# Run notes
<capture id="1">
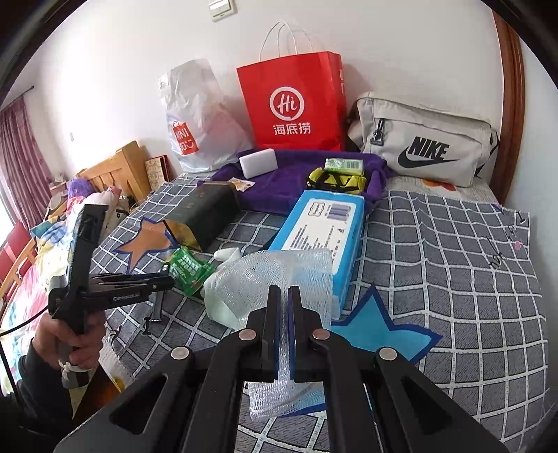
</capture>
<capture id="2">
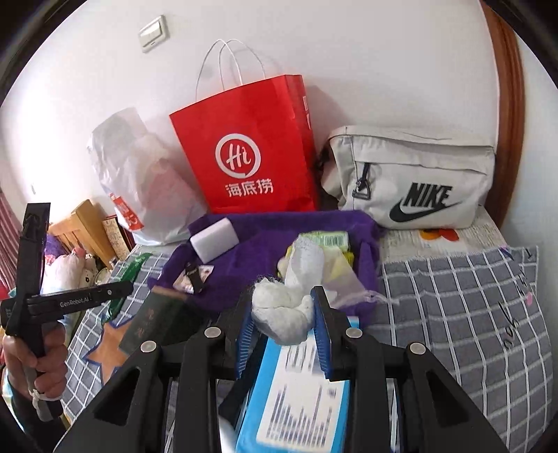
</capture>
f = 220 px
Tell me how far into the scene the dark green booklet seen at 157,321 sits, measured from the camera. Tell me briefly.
0.231 m, roughly.
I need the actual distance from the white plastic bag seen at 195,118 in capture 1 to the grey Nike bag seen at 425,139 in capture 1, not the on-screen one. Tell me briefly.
My estimate is 0.524 m.
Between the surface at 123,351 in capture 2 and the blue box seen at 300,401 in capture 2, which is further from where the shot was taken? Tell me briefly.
The surface at 123,351 in capture 2 is deeper.
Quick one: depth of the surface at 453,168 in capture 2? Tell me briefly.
Looks like 0.261 m.
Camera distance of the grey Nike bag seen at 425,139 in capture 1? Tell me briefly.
Close to 0.337 m.
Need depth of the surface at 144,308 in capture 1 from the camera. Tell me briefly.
I'd estimate 0.259 m.
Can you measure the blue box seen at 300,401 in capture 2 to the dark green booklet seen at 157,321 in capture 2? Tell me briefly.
They're about 0.202 m apart.
